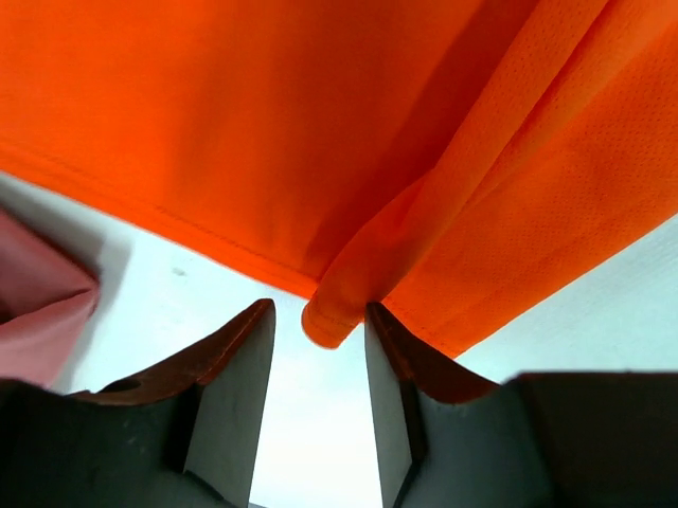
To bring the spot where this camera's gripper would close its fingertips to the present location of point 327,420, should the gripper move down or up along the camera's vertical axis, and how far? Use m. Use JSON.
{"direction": "down", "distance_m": 0.086}

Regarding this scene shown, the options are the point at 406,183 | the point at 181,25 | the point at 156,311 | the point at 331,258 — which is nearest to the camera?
the point at 181,25

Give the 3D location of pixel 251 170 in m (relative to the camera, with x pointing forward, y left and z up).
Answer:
(0.143, 0.029, 0.031)

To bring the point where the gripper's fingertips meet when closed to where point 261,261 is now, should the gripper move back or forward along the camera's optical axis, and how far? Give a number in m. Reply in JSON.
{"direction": "forward", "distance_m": 0.023}

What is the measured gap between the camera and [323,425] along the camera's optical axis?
0.271 metres

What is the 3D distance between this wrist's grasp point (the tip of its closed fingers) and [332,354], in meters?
0.073

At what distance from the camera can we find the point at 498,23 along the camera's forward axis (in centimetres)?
10.6

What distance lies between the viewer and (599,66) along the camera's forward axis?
0.340ft

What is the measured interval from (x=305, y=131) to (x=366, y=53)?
0.098 ft

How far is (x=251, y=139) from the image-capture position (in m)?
0.135

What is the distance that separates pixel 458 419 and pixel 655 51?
11.5 centimetres

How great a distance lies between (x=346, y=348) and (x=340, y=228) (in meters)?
0.079

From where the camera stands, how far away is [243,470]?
3.90 inches

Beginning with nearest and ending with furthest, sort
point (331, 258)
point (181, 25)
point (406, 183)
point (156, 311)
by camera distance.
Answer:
point (181, 25) < point (406, 183) < point (331, 258) < point (156, 311)

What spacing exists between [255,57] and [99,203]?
90mm

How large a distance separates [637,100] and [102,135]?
0.546 feet

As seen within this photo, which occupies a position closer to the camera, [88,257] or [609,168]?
[609,168]

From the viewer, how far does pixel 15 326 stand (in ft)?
0.466

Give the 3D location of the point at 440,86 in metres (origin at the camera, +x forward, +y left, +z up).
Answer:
(0.118, -0.030, 0.050)

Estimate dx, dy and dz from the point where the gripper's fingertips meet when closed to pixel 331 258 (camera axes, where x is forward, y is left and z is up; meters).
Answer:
(0.017, -0.004, 0.018)

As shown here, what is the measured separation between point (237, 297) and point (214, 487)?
122mm

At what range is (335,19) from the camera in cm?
10.9

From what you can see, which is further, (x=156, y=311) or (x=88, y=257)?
(x=156, y=311)

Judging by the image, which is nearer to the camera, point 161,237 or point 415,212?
point 415,212

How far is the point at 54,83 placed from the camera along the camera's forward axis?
131 millimetres

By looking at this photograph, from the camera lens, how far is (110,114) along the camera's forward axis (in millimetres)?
137

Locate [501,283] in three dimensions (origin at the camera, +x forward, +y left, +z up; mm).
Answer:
(163, -66, -9)
